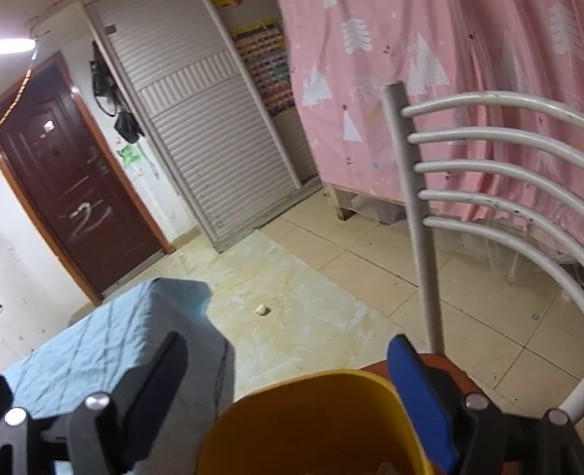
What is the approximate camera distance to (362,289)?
4.303ft

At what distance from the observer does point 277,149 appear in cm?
215.2

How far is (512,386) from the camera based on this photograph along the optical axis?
2.214 ft

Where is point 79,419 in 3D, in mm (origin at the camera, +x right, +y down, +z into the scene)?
(-55, 46, 57)

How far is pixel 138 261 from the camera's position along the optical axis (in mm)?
2499

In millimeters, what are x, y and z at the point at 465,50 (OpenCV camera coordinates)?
(532, -589, 732)

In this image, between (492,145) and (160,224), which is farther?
(160,224)

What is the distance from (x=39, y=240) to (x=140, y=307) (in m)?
2.556

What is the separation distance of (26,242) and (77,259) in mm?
511

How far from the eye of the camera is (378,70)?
107.7cm

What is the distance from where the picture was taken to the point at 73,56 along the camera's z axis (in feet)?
5.650

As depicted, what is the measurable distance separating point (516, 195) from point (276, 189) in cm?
166.1

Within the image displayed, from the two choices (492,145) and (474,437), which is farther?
(492,145)

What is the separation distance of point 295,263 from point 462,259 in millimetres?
856

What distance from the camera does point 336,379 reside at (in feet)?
0.928

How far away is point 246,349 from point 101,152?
6.469 ft

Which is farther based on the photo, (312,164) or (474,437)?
(312,164)

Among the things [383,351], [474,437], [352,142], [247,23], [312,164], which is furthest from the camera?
[312,164]

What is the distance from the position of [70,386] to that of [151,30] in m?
2.068

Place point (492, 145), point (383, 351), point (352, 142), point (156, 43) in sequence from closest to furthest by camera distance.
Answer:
1. point (492, 145)
2. point (383, 351)
3. point (352, 142)
4. point (156, 43)

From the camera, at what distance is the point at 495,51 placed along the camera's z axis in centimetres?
68.5

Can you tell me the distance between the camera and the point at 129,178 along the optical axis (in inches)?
89.32

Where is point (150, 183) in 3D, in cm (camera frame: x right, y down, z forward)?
(-115.2, -46.1, 235.8)
